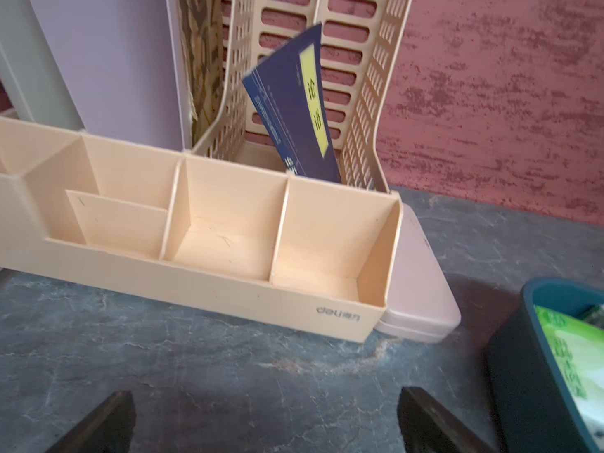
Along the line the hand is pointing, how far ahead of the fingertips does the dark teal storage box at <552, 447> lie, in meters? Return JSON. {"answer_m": 0.022}
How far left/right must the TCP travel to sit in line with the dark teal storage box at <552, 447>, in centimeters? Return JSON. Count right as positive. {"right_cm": 14.9}
